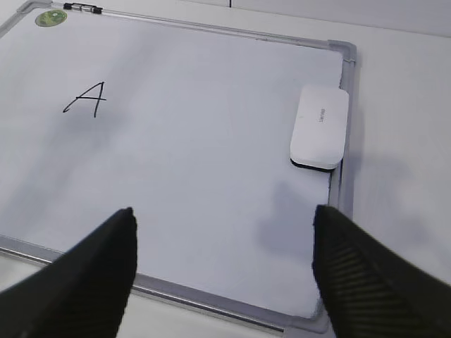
Measured sideways from the fingers, the position of the white eraser is 118 millimeters to the right.
Projected onto the approach axis, the distance from the fingertips to the white eraser comes to 281 millimeters.
